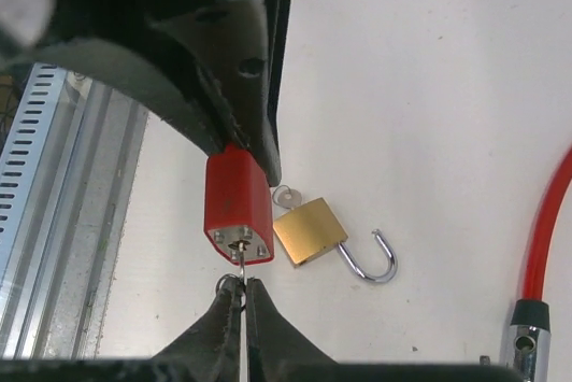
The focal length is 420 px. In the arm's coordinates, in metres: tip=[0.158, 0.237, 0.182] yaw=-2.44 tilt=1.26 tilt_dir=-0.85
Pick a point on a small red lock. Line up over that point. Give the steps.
Small red lock: pixel (237, 189)
Spot straight below the gripper: (254, 349)
Gap right in the picture ≈ -0.002 m
Gap up in the picture ≈ 0.029 m
Picture right, in the arm's axes = (cos(yaw), sin(yaw)) = (cos(-2.44), sin(-2.44)) = (-0.764, -0.645)
Picture up, in the arm's axes = (-sin(yaw), cos(yaw)) = (0.645, -0.764)
Move = gap right × picture right + gap up × picture up = -0.002 × (-0.764, -0.645) + 0.029 × (0.645, -0.764) = (0.020, -0.021) m
Target = tip + move = (0.158, 0.237) + (0.020, -0.021) = (0.178, 0.216) m
Length of the move = √(0.020² + (-0.021)²) = 0.029 m
Lined up before moving (within 0.02 m)? 0.029 ≥ 0.02, so no
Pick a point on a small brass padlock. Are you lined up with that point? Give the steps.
Small brass padlock: pixel (310, 230)
Spot straight below the gripper: (254, 349)
Gap right in the picture ≈ 0.043 m
Gap up in the picture ≈ 0.087 m
Picture right, in the arm's axes = (cos(yaw), sin(yaw)) = (cos(-2.44), sin(-2.44)) = (-0.764, -0.645)
Picture up, in the arm's axes = (-sin(yaw), cos(yaw)) = (0.645, -0.764)
Move = gap right × picture right + gap up × picture up = 0.043 × (-0.764, -0.645) + 0.087 × (0.645, -0.764) = (0.023, -0.094) m
Target = tip + move = (0.158, 0.237) + (0.023, -0.094) = (0.181, 0.143) m
Length of the move = √(0.023² + (-0.094)²) = 0.097 m
Lined up (within 0.02 m)? 0.097 ≥ 0.02, so no
